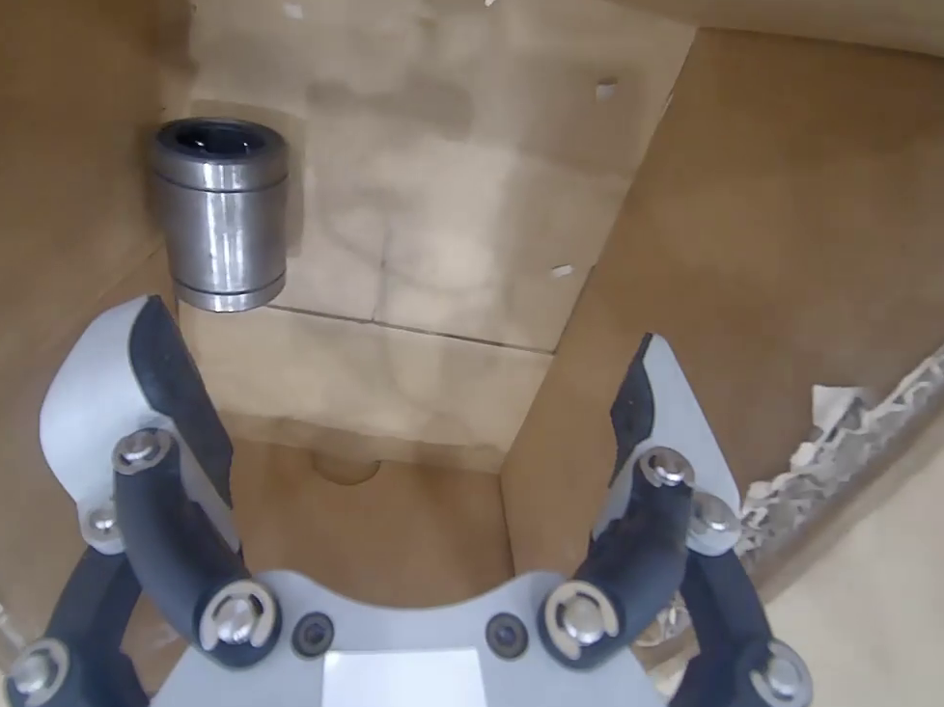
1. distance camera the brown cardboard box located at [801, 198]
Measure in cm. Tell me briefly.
Maybe 12.6 centimeters.
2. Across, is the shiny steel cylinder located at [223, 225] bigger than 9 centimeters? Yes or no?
No
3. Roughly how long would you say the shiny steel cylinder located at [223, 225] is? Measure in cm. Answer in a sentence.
I'd put the shiny steel cylinder located at [223, 225] at 8.1 centimeters.
